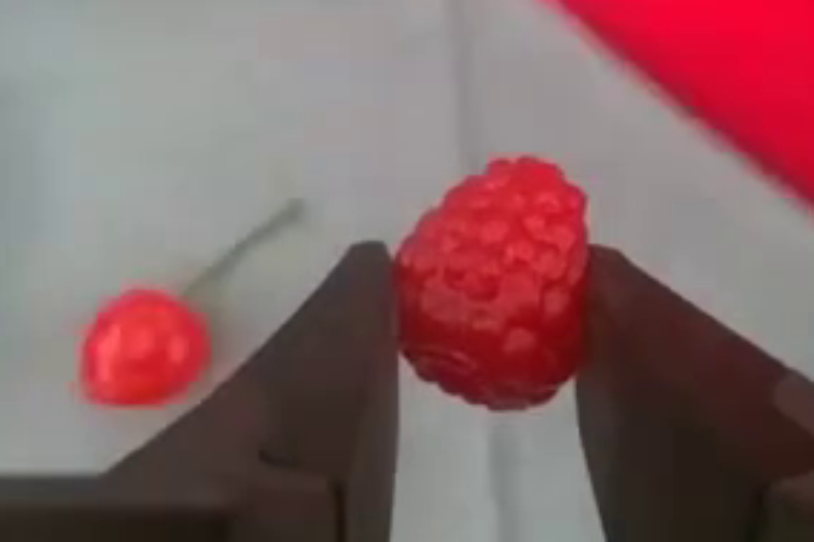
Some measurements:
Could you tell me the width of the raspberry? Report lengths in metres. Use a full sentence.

A grasp on the raspberry requires a jaw opening of about 0.020 m.

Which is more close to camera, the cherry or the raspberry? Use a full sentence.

Between the cherry and the raspberry, the one closer to the camera is the raspberry.

